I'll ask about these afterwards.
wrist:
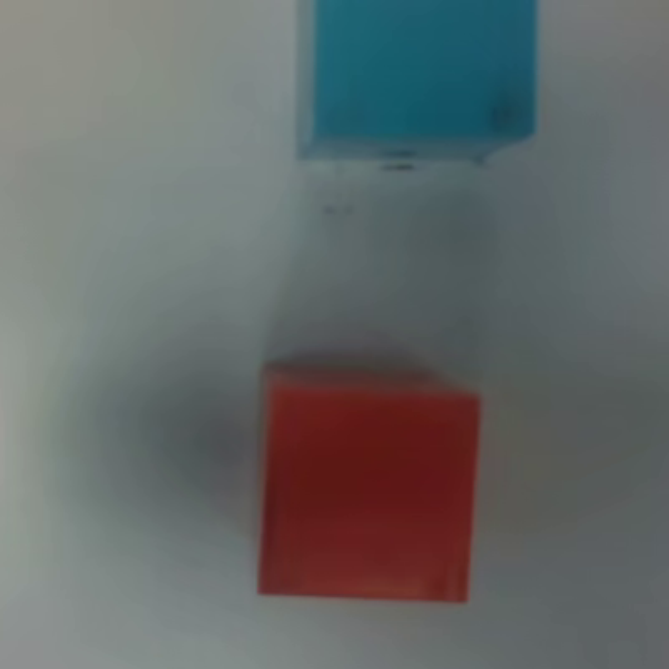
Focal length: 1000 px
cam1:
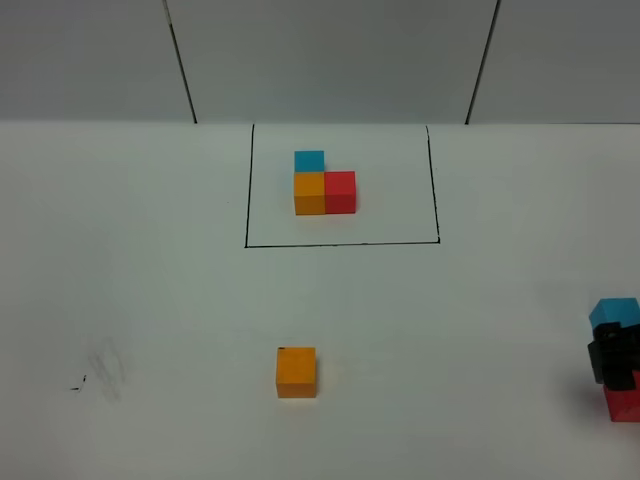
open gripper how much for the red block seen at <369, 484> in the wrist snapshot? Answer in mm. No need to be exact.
38
